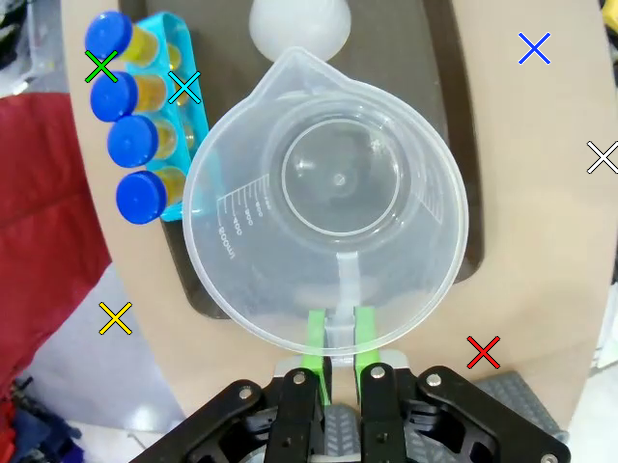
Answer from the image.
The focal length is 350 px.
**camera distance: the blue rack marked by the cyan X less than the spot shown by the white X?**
Yes

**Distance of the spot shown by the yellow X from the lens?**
147.4 cm

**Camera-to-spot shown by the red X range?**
37.3 cm

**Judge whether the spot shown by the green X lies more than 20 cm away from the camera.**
Yes

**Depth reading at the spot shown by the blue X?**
26.1 cm

